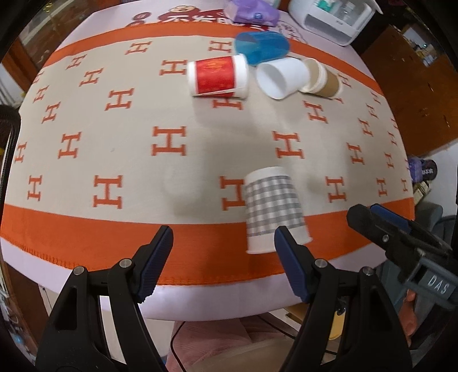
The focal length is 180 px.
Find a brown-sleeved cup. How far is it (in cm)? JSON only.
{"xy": [323, 78], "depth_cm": 24.3}
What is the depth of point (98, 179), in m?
0.202
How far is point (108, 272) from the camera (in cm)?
6.7
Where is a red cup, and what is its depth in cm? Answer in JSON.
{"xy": [218, 77], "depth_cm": 20.9}
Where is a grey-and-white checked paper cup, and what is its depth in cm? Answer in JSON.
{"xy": [272, 208], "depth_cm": 17.2}
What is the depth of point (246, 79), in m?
0.211
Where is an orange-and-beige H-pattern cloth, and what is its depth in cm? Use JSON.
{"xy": [114, 137], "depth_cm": 21.9}
